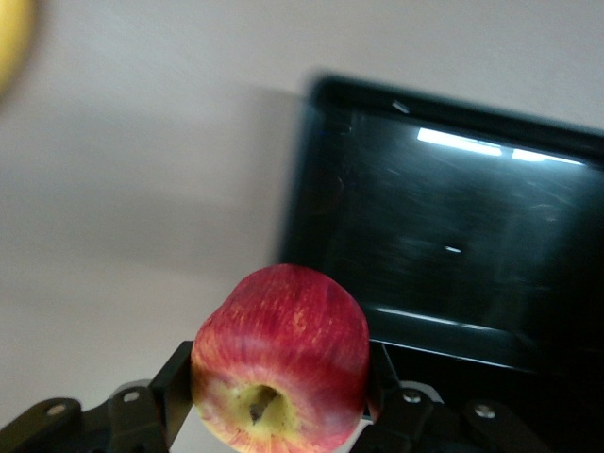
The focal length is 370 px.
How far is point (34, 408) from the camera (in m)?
0.104
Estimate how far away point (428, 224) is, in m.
0.340
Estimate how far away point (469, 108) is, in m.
0.233
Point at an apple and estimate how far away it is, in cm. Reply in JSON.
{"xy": [280, 363], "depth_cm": 12.1}
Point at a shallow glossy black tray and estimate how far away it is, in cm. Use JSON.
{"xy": [452, 236], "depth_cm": 34.2}
